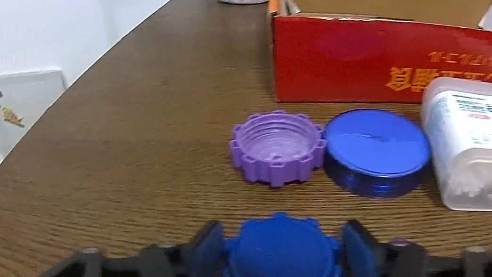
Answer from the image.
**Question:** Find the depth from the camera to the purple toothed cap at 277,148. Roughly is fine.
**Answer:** 0.20 m

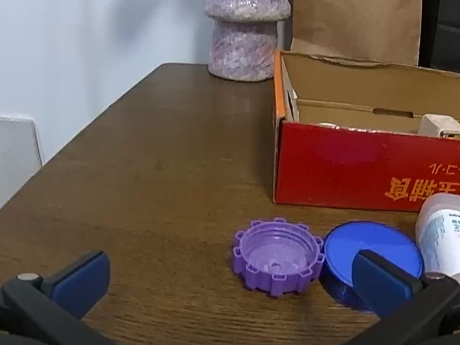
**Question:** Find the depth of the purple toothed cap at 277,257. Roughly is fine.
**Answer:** 0.22 m

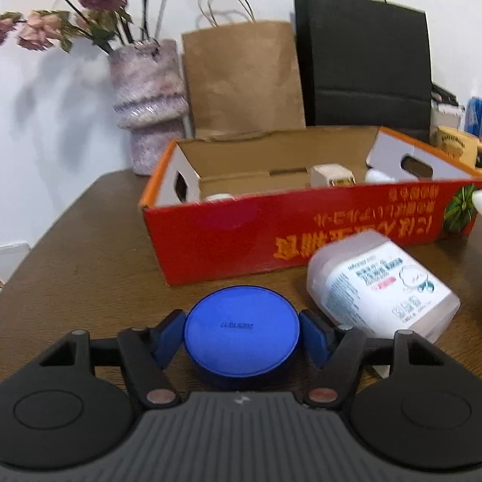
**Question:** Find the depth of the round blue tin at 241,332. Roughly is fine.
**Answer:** 0.14 m

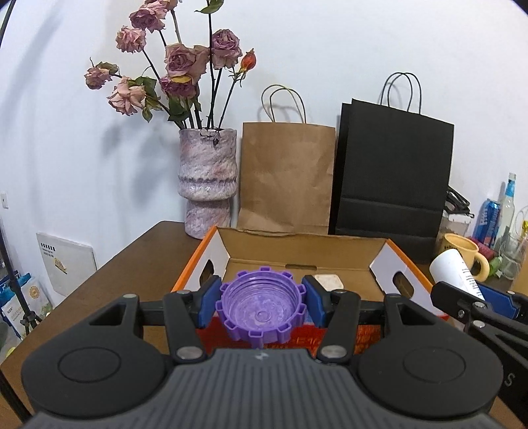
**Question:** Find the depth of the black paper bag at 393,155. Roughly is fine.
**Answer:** 0.44 m

